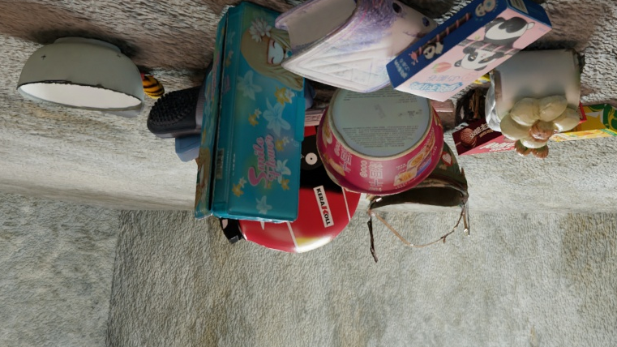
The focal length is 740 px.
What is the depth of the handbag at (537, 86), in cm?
93.5
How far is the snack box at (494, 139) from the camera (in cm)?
112.1
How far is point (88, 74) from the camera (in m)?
0.925
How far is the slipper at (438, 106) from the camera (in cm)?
111.2
